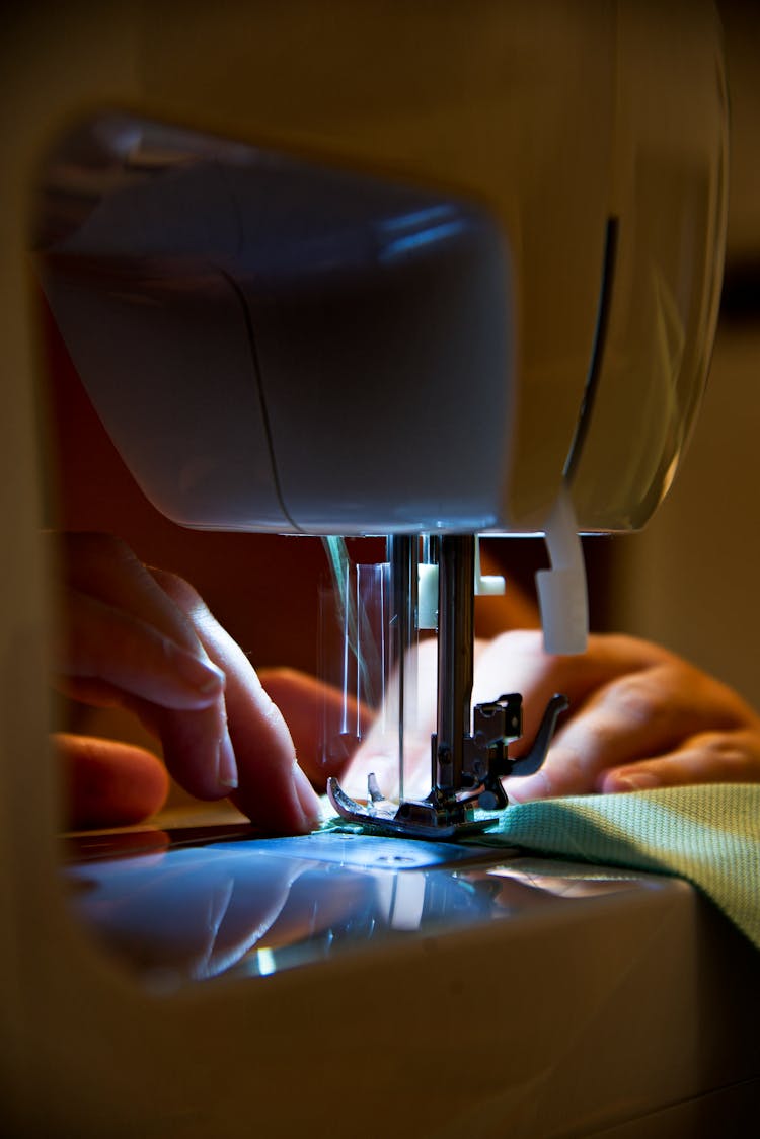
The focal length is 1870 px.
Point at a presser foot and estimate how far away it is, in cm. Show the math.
Pixel: (473, 778)
Endpoints: (371, 828), (566, 705)
Apparent size = √((566 − 371)² + (828 − 705)²) = 231 px
Physical size ≈ 4.6 cm
Depth = focal length × physical size / apparent size = 1870 × 4.6 / 231 = 37.2 cm
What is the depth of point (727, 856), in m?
0.348
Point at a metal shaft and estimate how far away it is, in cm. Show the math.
Pixel: (454, 655)
Endpoints: (449, 789), (458, 534)
Apparent size = √((458 − 449)² + (789 − 534)²) = 255 px
Physical size ≈ 5.1 cm
Depth = focal length × physical size / apparent size = 1870 × 5.1 / 255 = 37.4 cm
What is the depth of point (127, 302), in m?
0.356
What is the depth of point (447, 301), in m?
0.320
